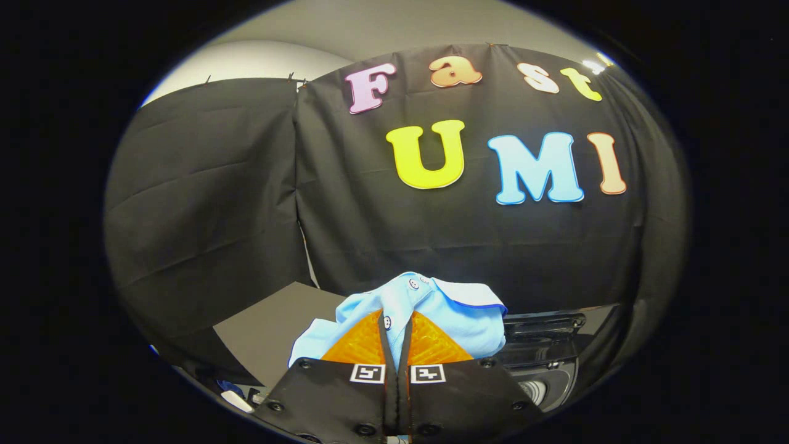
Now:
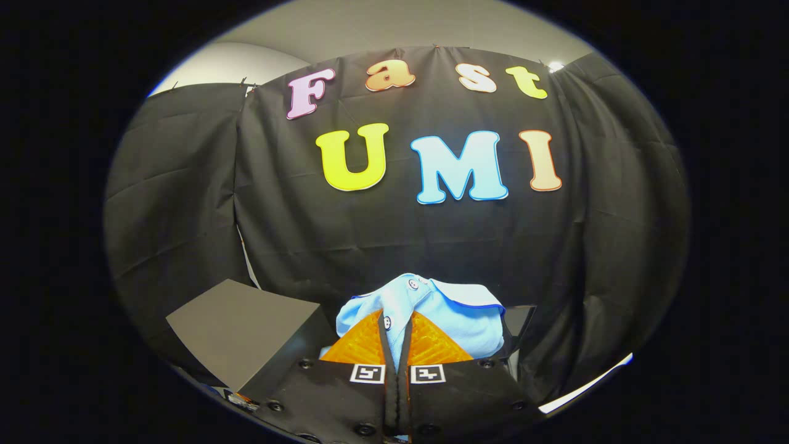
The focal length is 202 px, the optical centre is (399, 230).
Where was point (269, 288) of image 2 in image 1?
[331, 288]
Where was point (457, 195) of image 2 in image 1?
[537, 196]
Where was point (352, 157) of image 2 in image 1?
[427, 154]
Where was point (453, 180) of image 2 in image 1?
[533, 181]
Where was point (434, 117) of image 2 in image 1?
[508, 116]
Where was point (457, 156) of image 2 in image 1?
[535, 157]
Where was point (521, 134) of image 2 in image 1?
[589, 136]
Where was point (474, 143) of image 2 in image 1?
[550, 144]
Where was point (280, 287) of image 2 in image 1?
[343, 288]
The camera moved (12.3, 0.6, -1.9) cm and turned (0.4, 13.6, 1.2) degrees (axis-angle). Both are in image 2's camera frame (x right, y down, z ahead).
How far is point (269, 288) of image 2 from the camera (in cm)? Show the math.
Same point in image 1: (331, 288)
Lens distortion: too large to triangulate
Depth ≈ 84.4 cm
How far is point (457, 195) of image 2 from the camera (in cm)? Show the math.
Same point in image 1: (537, 196)
Lens distortion: too large to triangulate
Depth ≈ 72.2 cm
